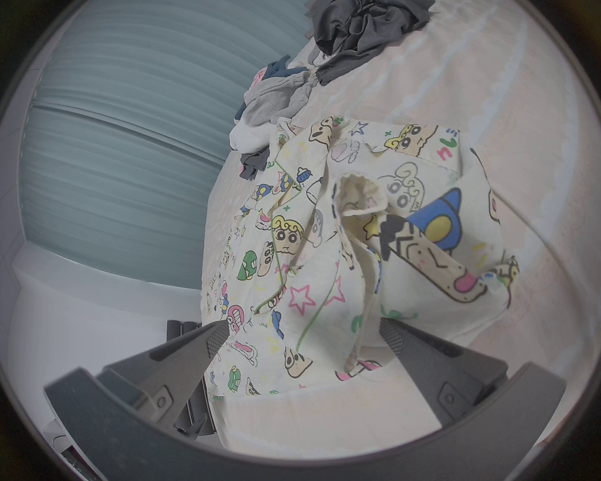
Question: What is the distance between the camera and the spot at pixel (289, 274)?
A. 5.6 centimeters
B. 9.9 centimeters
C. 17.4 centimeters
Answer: C

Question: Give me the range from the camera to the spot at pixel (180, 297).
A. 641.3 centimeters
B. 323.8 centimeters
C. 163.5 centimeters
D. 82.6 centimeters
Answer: C

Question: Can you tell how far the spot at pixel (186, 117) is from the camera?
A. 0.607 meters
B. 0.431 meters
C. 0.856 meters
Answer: C

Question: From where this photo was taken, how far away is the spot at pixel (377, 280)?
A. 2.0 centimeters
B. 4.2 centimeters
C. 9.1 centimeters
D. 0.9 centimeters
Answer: C

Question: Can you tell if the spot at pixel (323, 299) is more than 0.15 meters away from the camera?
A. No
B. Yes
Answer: A

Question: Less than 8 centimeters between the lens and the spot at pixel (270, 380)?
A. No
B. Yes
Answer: A

